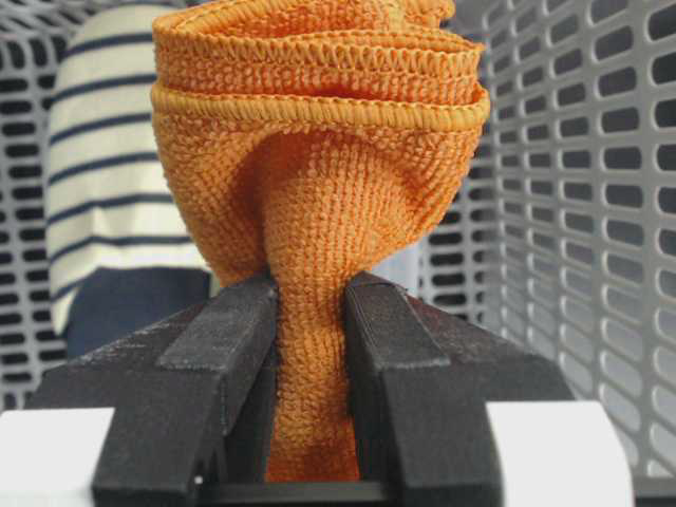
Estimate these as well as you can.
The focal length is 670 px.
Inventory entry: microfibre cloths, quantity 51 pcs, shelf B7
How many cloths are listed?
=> 51 pcs
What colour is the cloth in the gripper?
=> The cloth in the gripper is orange.
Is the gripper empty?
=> No, it's holding a cloth.
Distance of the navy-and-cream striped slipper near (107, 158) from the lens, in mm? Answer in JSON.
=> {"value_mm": 299}
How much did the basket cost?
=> The photo doesn't show what the basket cost.
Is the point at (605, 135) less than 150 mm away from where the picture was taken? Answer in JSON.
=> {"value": false}
